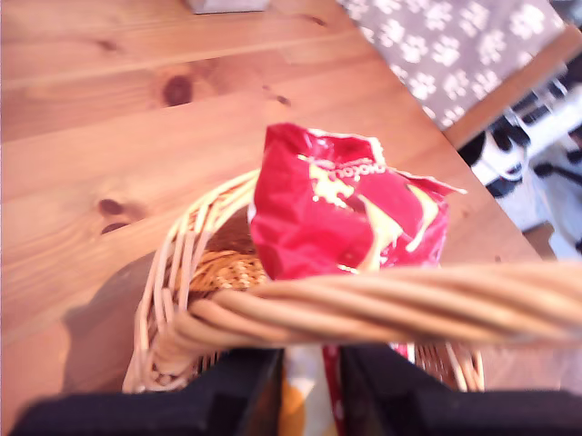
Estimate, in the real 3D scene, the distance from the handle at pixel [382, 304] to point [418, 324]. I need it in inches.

About 0.3 in.

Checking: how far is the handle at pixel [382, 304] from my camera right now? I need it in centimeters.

About 7.7 cm.

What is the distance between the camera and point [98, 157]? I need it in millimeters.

About 323 mm.

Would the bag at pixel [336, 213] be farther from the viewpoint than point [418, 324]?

Yes.

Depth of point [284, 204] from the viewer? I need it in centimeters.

About 11.2 cm.

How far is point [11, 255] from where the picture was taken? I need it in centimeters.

About 26.6 cm.

